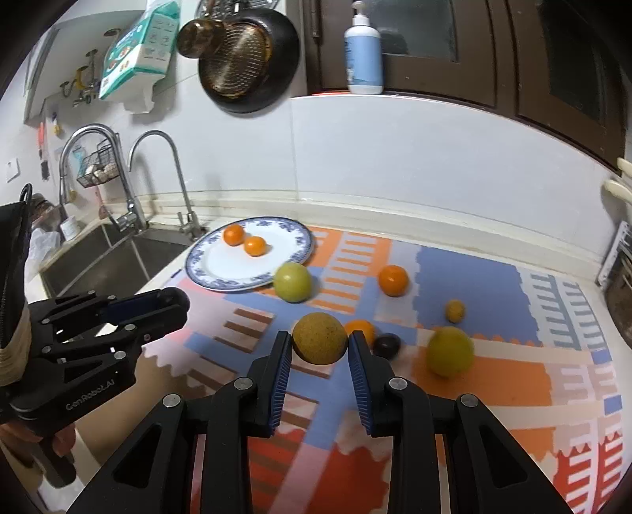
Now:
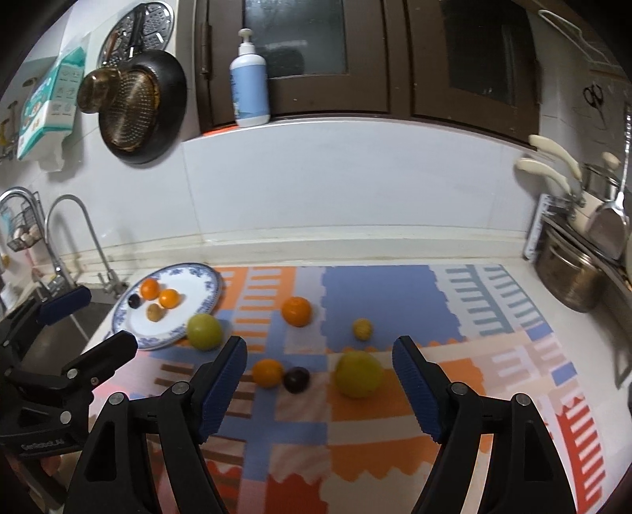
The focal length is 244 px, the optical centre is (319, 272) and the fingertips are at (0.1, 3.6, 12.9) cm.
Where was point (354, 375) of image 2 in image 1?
[450, 352]
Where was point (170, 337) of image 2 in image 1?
[251, 283]
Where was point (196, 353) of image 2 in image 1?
[279, 303]
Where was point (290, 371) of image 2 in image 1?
[382, 336]
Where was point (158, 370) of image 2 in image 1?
[232, 314]
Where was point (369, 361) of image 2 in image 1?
[466, 341]
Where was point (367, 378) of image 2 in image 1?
[462, 358]
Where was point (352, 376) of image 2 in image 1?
[449, 353]
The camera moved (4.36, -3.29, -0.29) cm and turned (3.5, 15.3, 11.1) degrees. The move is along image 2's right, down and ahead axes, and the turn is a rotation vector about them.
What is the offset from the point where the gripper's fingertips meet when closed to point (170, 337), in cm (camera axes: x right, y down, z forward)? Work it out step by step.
In image 1: (251, 283)
Lens distortion: too large to triangulate
Depth by eye: about 28.3 cm
Right of the camera: about -20.8 cm
Down from the camera: about 9.1 cm
From the fingertips = (right, down, depth) - fingertips = (-20.8, 9.1, 28.3) - (0.1, 3.6, 12.9) = (-20.9, 5.5, 15.4) cm
If I closed now, would that point be between the fingertips? no
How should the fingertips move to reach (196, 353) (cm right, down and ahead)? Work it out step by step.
In image 1: (279, 303)
Lens distortion: too large to triangulate
Depth by eye: about 27.9 cm
Right of the camera: about -16.3 cm
Down from the camera: about 10.7 cm
From the fingertips = (right, down, depth) - fingertips = (-16.3, 10.7, 27.9) - (0.1, 3.6, 12.9) = (-16.4, 7.1, 15.0) cm
If I closed now, would that point be between the fingertips? no
